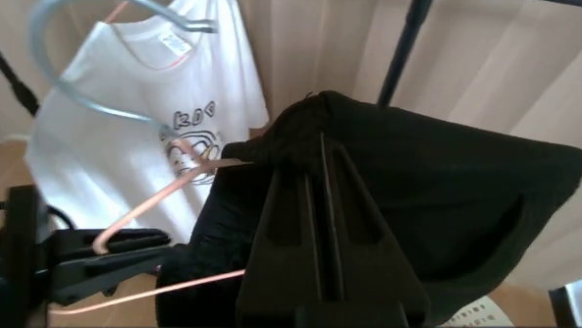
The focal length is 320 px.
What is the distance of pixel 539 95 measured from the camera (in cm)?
65.2

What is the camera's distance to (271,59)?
818 millimetres

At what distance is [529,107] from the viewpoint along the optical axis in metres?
0.68

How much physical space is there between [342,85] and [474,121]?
330 mm

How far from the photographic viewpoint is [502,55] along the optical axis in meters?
0.61

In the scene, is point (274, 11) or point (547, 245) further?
point (547, 245)

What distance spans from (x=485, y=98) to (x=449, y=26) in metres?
0.20

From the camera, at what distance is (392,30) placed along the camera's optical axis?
0.66 m

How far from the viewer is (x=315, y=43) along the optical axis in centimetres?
74.7

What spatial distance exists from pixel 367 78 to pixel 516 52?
11.94 inches

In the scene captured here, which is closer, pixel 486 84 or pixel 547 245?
pixel 486 84

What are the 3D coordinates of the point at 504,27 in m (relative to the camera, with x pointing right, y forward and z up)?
(0.391, 0.567, 0.250)

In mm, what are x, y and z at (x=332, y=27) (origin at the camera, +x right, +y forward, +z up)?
(93, 701, 305)

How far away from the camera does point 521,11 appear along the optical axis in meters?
0.54

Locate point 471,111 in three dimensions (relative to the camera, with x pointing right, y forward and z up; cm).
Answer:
(42.4, 73.6, 12.3)

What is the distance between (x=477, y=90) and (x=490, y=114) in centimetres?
7.7

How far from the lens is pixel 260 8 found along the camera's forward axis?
712mm

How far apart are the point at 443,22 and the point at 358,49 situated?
0.606ft

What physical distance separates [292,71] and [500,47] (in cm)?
46.0

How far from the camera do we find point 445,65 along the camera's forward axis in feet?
2.20
